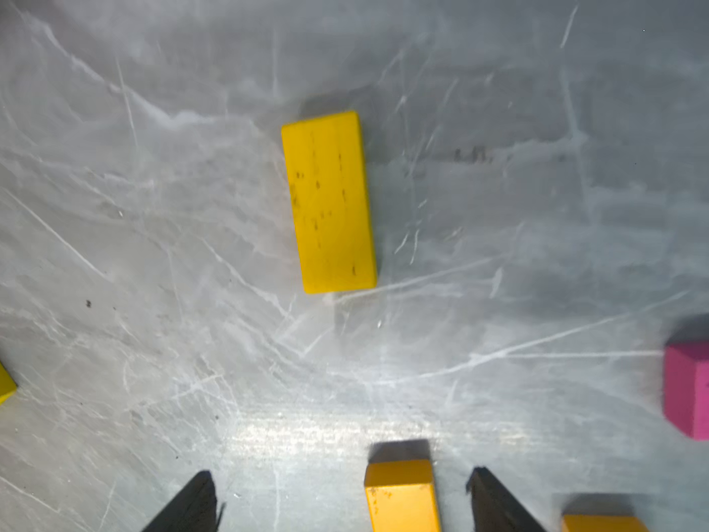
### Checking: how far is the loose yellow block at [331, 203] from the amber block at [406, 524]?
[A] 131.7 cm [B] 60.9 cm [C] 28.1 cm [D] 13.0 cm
[D] 13.0 cm

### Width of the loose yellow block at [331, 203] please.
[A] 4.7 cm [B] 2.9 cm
[B] 2.9 cm

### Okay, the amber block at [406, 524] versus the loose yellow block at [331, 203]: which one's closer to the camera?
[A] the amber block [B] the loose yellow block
[B] the loose yellow block

